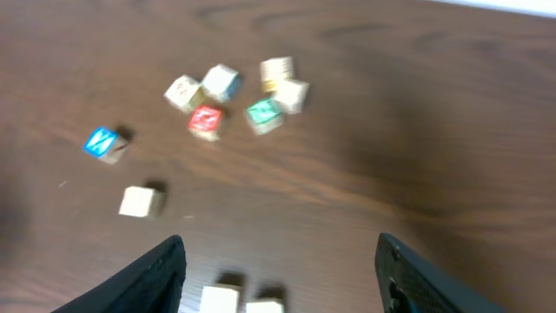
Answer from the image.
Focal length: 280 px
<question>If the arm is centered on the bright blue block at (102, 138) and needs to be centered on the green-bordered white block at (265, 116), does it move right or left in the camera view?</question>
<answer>right</answer>
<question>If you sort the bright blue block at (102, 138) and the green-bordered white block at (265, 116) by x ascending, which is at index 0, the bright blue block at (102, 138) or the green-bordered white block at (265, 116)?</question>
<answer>the bright blue block</answer>
